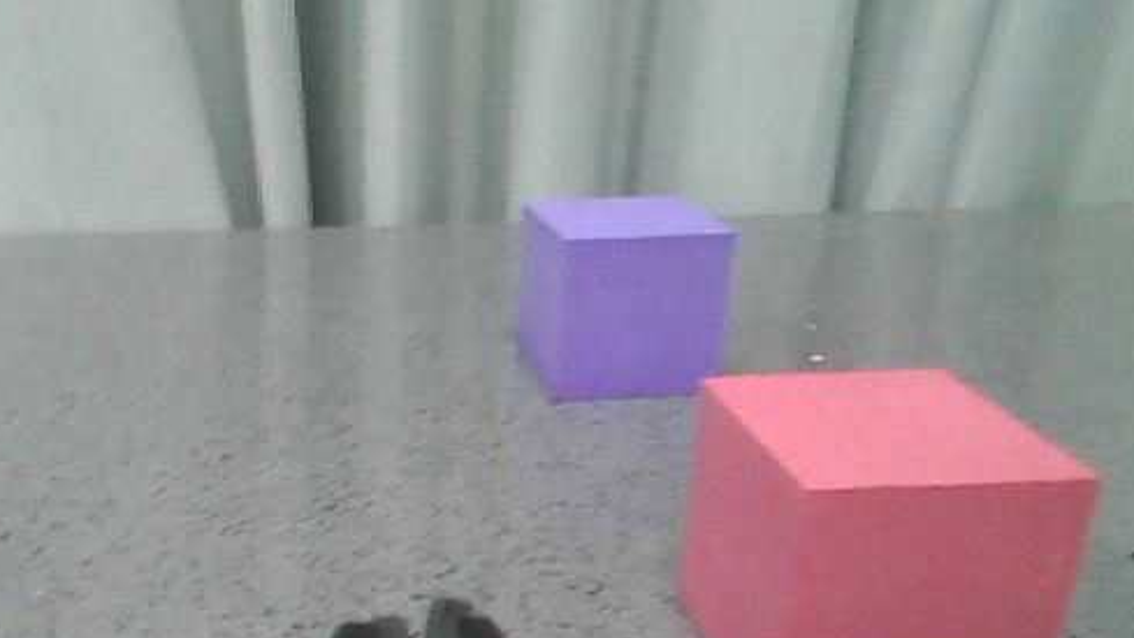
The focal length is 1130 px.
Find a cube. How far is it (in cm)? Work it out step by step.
Pixel: (880, 555)
Edges: (681, 559), (1082, 547)
Size in the image = sqrt((1082 - 681)^2 + (559 - 547)^2) = 401 px
True size ≈ 8.6 cm
Depth = focal length * true size / size in the image = 1130 * 8.6 / 401 = 24.2 cm
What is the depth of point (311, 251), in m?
0.59
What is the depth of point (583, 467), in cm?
35.9
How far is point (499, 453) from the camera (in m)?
0.37
